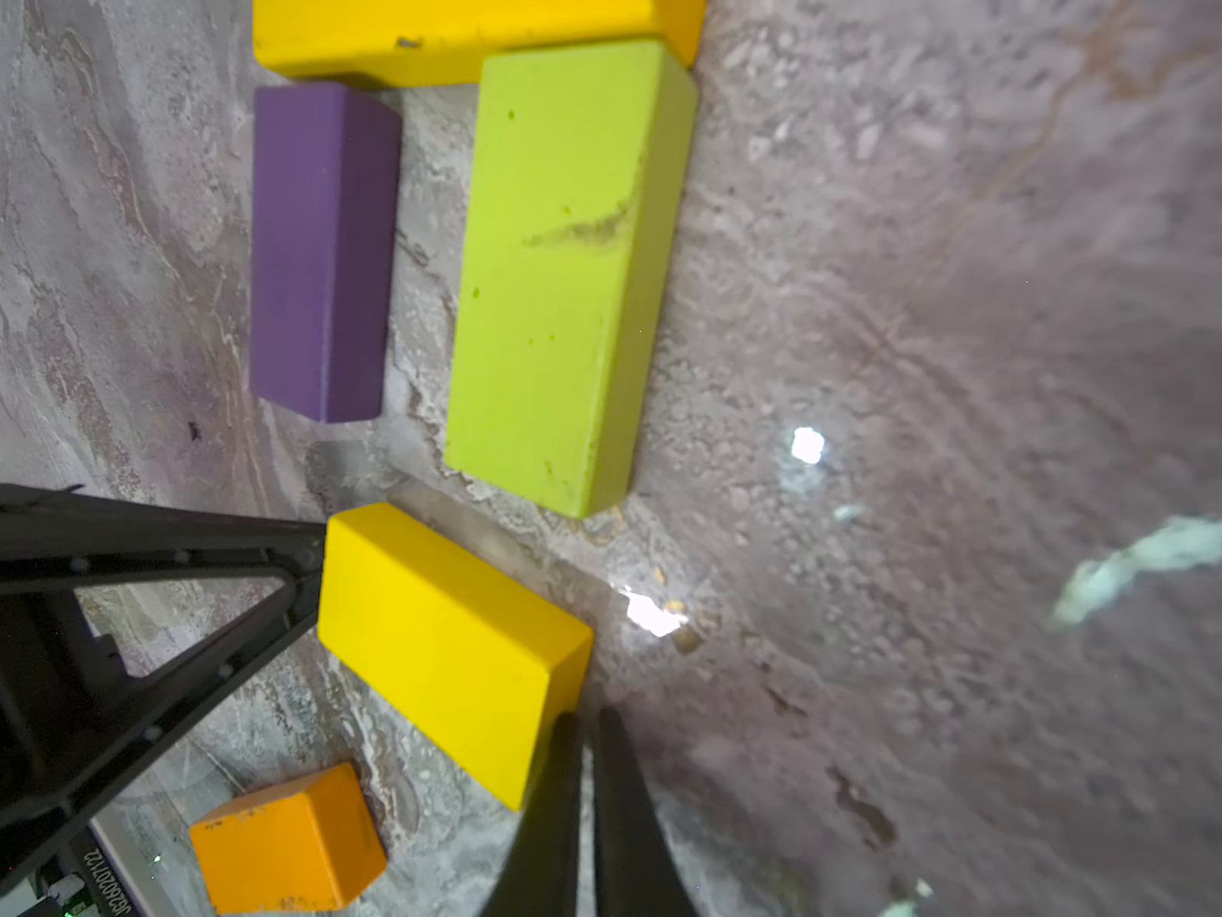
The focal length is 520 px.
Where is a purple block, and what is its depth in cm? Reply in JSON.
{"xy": [324, 186], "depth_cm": 9.9}
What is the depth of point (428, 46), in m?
0.083
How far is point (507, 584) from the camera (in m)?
0.102
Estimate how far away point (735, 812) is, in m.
0.087
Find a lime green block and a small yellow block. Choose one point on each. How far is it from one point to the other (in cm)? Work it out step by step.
Lime green block: pixel (584, 128), depth ≈ 6.9 cm
Small yellow block: pixel (472, 654), depth ≈ 9.2 cm
Difference across the image ≈ 7.7 cm
Depth difference = 9.2 - 6.9 = 2.3 cm
Straight-line distance = √(difference across the image² + depth difference²) = √(7.7² + 2.3²) = 8.0 cm
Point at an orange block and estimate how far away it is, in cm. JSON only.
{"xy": [289, 848], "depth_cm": 14.0}
